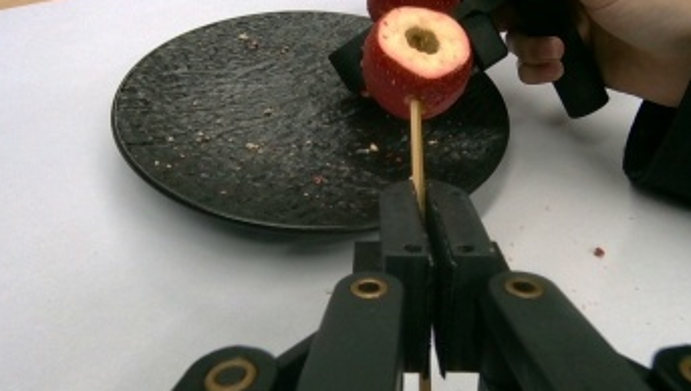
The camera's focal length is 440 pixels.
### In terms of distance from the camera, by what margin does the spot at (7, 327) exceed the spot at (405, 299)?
8.5 cm

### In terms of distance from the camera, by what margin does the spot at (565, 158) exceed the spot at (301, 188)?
5.0 cm

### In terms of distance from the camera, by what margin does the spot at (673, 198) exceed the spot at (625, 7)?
3.9 cm

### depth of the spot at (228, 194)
18.9 cm

